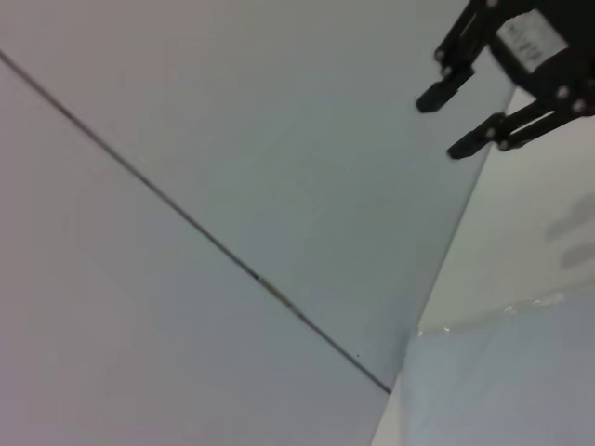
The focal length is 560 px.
farther of the spot at (169, 421) and the spot at (587, 170): the spot at (587, 170)
the spot at (429, 141)-the spot at (98, 319) closer to camera: the spot at (98, 319)
the spot at (474, 338) distance from lens: 43 centimetres
the spot at (340, 171) depth: 44 centimetres
the spot at (507, 427) depth from viewpoint: 37 centimetres
dist the spot at (169, 421) to the spot at (587, 170): 37 centimetres
Euclidean distance the spot at (507, 427) to the spot at (340, 171): 21 centimetres
